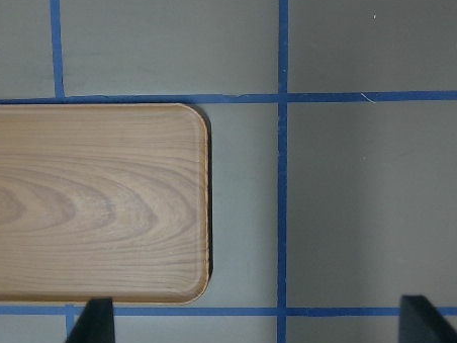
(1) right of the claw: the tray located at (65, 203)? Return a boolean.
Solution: False
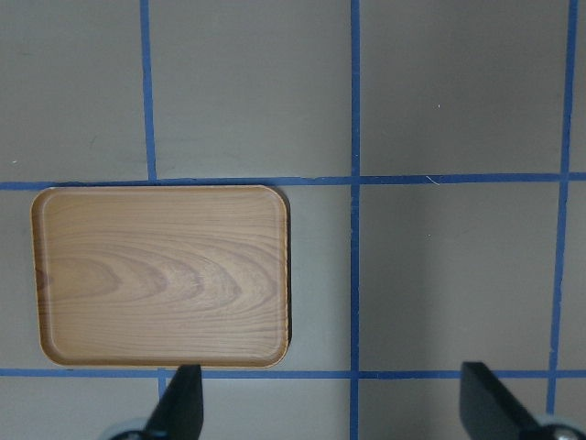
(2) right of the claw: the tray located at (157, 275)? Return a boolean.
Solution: False
